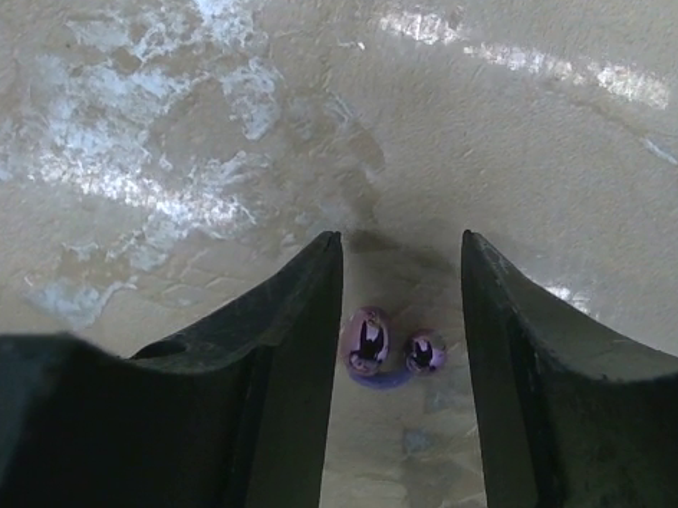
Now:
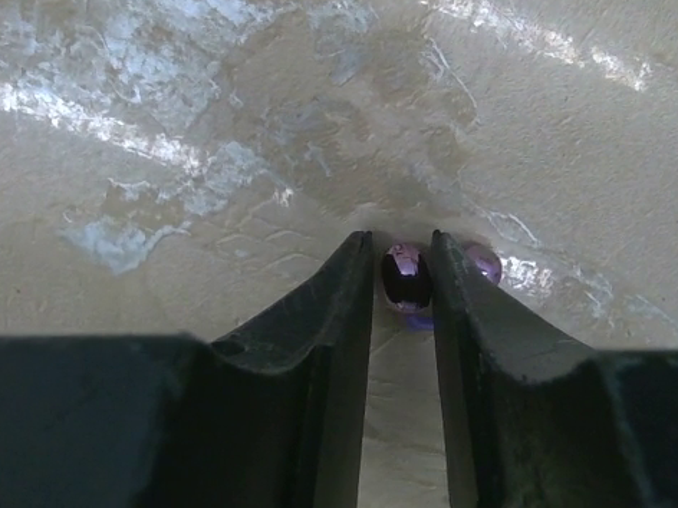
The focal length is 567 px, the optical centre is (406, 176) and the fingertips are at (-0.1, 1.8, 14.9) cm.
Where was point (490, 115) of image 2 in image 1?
[396, 155]
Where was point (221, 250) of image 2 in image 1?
[167, 300]
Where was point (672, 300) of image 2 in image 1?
[599, 315]
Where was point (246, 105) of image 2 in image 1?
[175, 167]
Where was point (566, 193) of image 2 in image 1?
[478, 220]
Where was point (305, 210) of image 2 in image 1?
[238, 257]
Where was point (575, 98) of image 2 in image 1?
[473, 131]
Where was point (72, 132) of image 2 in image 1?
[27, 205]
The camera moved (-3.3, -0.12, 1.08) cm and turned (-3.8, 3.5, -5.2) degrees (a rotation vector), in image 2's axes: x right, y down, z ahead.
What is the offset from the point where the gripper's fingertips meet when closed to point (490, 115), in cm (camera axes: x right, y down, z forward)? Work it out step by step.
Match in image 1: (396, 155)
Lens distortion: small
With the camera's turn undone = (396, 155) rotated by (3.8, -3.5, 5.2) degrees = (365, 115)
Disparity in x = 365 - 490 = -125 px
Pixels from centre = 365 - 406 = -41 px
Depth = (focal length * move right - pixels from centre * move ahead) / disparity = (567 * (-3.3) - (-41) * 1.08) / (-125) = (-1871.1 - (-44.28)) / (-125) = -1826.82 / (-125) = 14.6 cm
Right of the camera = (x - centre x) * depth / focal length = (490 - 406) * 14.6 / 567 = 2.2 cm
Down from the camera = (y - centre y) * depth / focal length = (115 - 176) * 14.6 / 567 = -1.6 cm
Offset = (right, down, depth) - fingertips = (2.2, -1.6, 14.6) - (-0.1, 1.8, 14.9) = (2.3, -3.4, -0.3) cm
Between the fingers? no
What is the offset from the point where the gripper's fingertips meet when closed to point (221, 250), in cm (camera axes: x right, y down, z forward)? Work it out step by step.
Match in image 1: (167, 300)
Lens distortion: small
With the camera's turn undone = (167, 300) rotated by (3.8, -3.5, 5.2) degrees = (119, 240)
Disparity in x = 119 - 221 = -102 px
Pixels from centre = 119 - 406 = -287 px
Depth = (focal length * move right - pixels from centre * move ahead) / disparity = (567 * (-3.3) - (-287) * 1.08) / (-102) = (-1871.1 - (-309.96)) / (-102) = -1561.14 / (-102) = 15.3 cm
Right of the camera = (x - centre x) * depth / focal length = (221 - 406) * 15.3 / 567 = -5.0 cm
Down from the camera = (y - centre y) * depth / focal length = (250 - 176) * 15.3 / 567 = 2.0 cm
Offset = (right, down, depth) - fingertips = (-5.0, 2.0, 15.3) - (-0.1, 1.8, 14.9) = (-4.9, 0.2, 0.4) cm
Between the fingers? maybe
